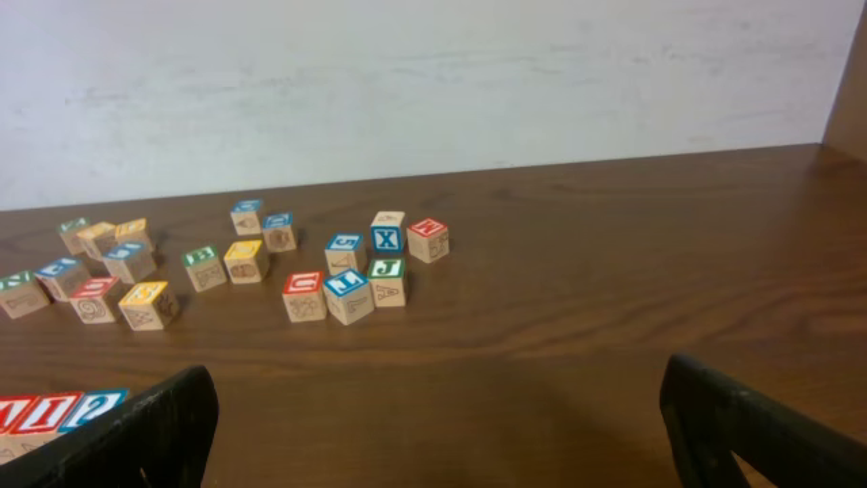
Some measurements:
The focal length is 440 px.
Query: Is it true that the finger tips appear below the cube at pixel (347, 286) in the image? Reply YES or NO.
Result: YES.
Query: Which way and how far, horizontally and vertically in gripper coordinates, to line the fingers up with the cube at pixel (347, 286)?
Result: 68 mm left, 111 mm down.
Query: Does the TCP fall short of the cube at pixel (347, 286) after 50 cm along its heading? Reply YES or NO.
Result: NO.
